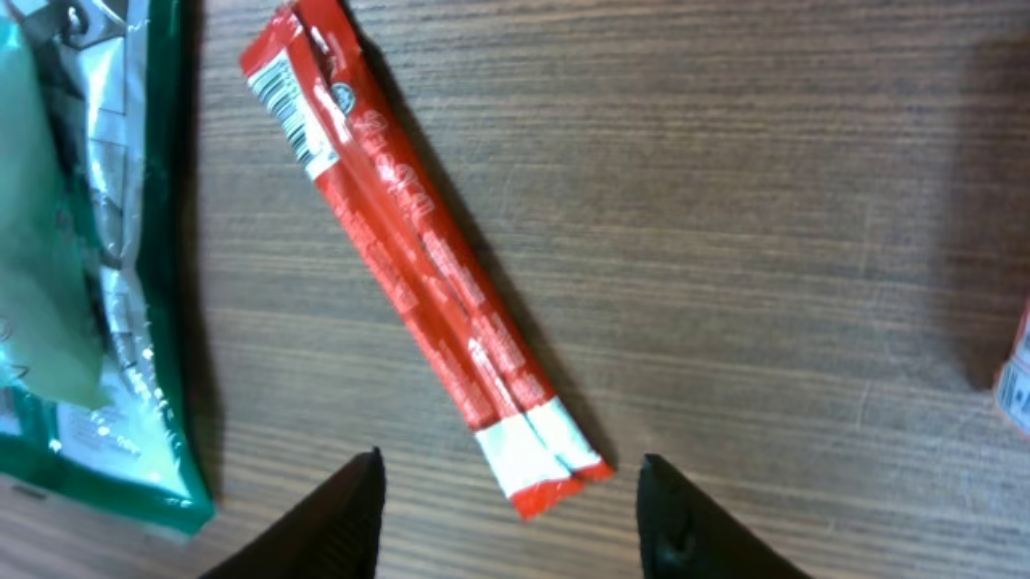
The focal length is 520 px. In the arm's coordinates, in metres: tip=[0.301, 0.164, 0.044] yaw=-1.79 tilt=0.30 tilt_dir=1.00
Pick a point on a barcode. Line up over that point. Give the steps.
Barcode: at (274, 82)
Spot straight below the gripper: (566, 352)
Error right in the image ≈ -0.078 m
Error up in the image ≈ 0.071 m
Image right, in the arm's axes = (cos(yaw), sin(yaw)) = (cos(-1.79), sin(-1.79)) = (-0.217, -0.976)
Image up, in the arm's axes = (-sin(yaw), cos(yaw)) = (0.976, -0.217)
Move = error right * image right + error up * image up = -0.078 * (-0.217, -0.976) + 0.071 * (0.976, -0.217) = (0.086, 0.061) m
Target = tip + move = (0.301, 0.164) + (0.086, 0.061) = (0.387, 0.225) m
Distance to move = sqrt(0.086^2 + 0.061^2) = 0.105 m
Lined up to begin with (within 0.02 m)? 0.105 >= 0.02, so no
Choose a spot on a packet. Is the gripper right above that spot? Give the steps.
Packet: at (306, 66)
Spot straight below the gripper: (566, 352)
Error right in the image ≈ -0.069 m
Error up in the image ≈ 0.075 m
Image right, in the arm's axes = (cos(yaw), sin(yaw)) = (cos(-1.79), sin(-1.79)) = (-0.217, -0.976)
Image up, in the arm's axes = (-sin(yaw), cos(yaw)) = (0.976, -0.217)
Move = error right * image right + error up * image up = -0.069 * (-0.217, -0.976) + 0.075 * (0.976, -0.217) = (0.088, 0.051) m
Target = tip + move = (0.301, 0.164) + (0.088, 0.051) = (0.389, 0.215) m
Distance to move = sqrt(0.088^2 + 0.051^2) = 0.102 m
Lined up (within 0.02 m)? 0.102 >= 0.02, so no
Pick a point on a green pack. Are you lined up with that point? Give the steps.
Green pack: at (98, 449)
Spot straight below the gripper: (566, 352)
Error right in the image ≈ -0.185 m
Error up in the image ≈ -0.064 m
Image right, in the arm's axes = (cos(yaw), sin(yaw)) = (cos(-1.79), sin(-1.79)) = (-0.217, -0.976)
Image up, in the arm's axes = (-sin(yaw), cos(yaw)) = (0.976, -0.217)
Move = error right * image right + error up * image up = -0.185 * (-0.217, -0.976) + (-0.064) * (0.976, -0.217) = (-0.022, 0.194) m
Target = tip + move = (0.301, 0.164) + (-0.022, 0.194) = (0.279, 0.358) m
Distance to move = sqrt((-0.022)^2 + 0.194^2) = 0.195 m
Lined up (within 0.02 m)? 0.195 >= 0.02, so no
